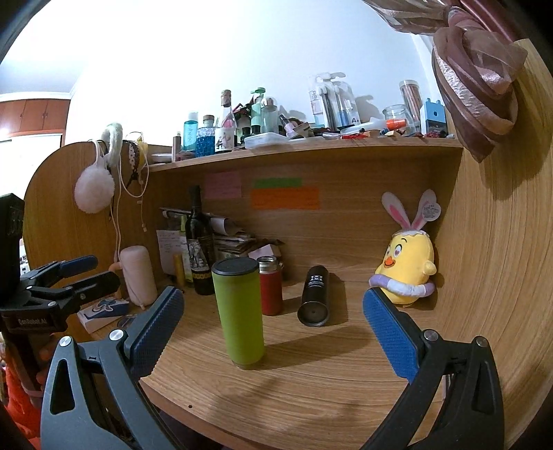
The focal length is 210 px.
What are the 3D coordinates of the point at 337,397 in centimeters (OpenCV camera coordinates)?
(9.2, 23.8, 22.3)

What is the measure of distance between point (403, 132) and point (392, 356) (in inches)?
14.80

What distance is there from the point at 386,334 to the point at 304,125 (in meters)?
0.338

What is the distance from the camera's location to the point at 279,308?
0.465 m

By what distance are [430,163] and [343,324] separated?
0.454 meters

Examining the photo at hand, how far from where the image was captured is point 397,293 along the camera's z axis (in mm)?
376

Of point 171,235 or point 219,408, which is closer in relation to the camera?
point 219,408

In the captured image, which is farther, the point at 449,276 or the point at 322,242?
the point at 322,242

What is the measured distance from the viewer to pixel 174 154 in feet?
1.656

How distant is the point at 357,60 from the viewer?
1.485 ft

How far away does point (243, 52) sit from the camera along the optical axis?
569 mm

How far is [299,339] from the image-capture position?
0.369 m

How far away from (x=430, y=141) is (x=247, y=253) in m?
0.533

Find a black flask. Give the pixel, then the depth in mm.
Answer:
[315,295], 411 mm

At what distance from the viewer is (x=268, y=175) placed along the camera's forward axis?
2.044 ft

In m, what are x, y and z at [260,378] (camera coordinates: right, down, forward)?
(-0.019, 0.233, 0.276)

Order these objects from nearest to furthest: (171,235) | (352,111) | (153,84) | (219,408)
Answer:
(219,408) → (352,111) → (171,235) → (153,84)

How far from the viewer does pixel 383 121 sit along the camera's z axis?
33.1cm
